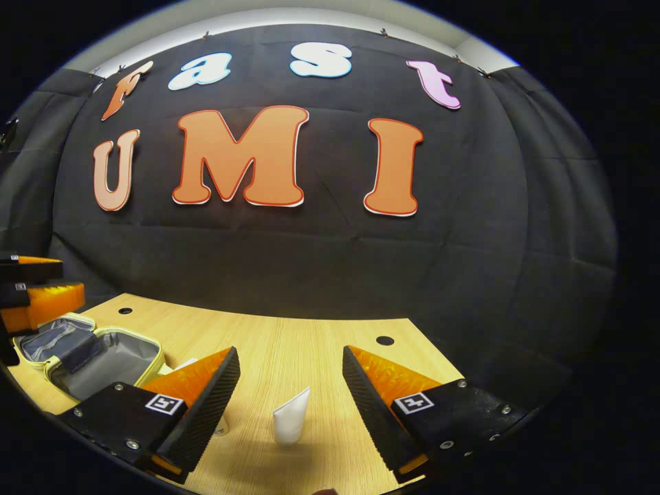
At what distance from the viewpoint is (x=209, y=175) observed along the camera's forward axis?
1.482 feet

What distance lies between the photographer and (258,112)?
423mm

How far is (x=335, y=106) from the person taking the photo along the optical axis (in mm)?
441

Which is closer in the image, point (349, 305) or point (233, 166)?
point (233, 166)

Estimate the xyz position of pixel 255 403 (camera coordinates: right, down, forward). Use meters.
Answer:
(-0.113, 0.303, 0.285)

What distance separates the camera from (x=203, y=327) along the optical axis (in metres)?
0.499

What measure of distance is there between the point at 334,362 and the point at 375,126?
626 mm

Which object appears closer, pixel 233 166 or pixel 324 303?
pixel 233 166

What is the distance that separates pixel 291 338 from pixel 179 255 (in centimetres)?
39.5

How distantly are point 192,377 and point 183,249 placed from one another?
534mm

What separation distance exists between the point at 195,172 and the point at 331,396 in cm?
62.5

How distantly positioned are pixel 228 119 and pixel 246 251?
0.380 meters

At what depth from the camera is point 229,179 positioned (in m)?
0.462

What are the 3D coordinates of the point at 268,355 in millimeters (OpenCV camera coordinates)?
(-129, 274, 442)

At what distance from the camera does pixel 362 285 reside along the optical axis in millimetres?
599

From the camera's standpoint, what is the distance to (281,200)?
494 millimetres

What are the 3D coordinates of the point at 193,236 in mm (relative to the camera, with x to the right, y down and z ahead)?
(-341, -41, 499)

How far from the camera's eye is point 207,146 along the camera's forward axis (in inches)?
16.89

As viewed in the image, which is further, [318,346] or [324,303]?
[324,303]

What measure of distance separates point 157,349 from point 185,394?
388 millimetres

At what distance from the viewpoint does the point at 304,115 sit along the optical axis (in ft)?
1.439
